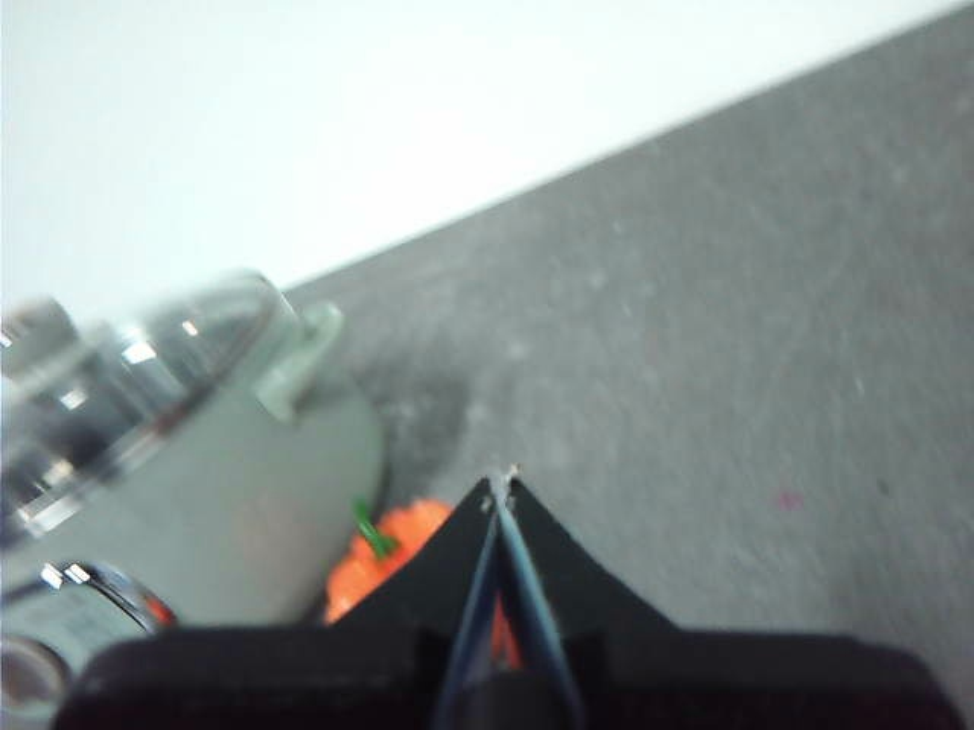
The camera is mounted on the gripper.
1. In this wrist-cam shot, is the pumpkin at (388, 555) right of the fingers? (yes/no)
no
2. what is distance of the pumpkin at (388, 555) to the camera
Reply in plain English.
I'd say 0.299 m.
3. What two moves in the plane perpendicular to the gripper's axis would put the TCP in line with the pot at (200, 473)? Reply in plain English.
Go 0.134 m to the left and 0.086 m down.
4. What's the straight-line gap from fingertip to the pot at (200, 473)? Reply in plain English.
My estimate: 0.223 m.
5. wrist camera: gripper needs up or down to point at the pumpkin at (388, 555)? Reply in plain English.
Head down to aim at the pumpkin at (388, 555).
